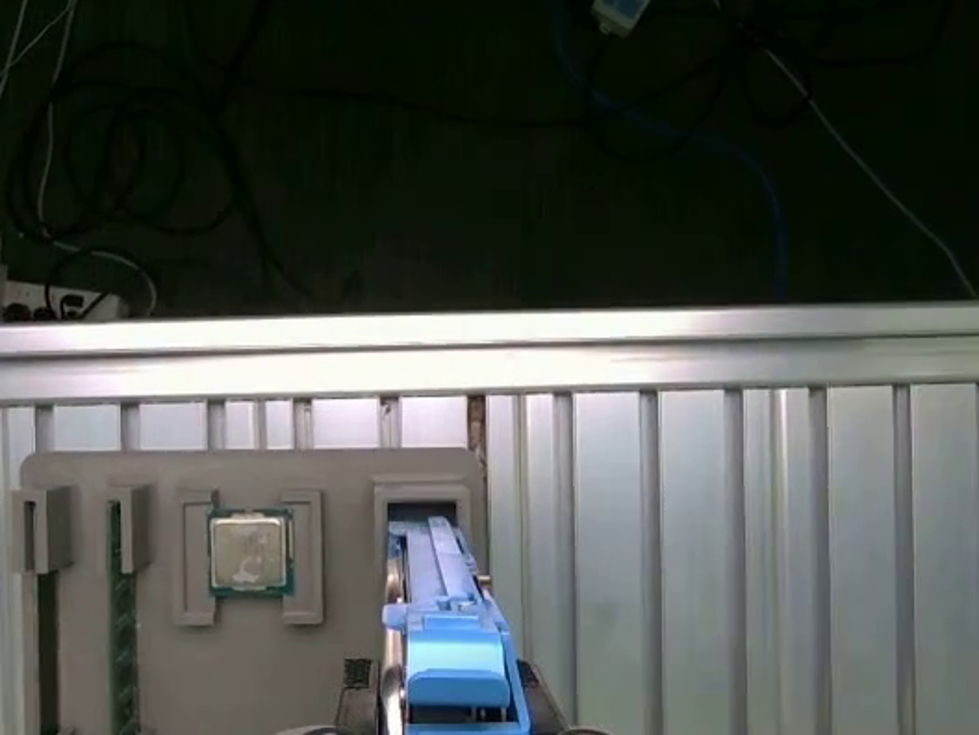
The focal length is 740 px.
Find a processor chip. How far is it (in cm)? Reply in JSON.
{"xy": [247, 541], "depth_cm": 31.7}
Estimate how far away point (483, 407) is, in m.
0.340
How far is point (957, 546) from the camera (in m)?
0.341
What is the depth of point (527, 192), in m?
1.170
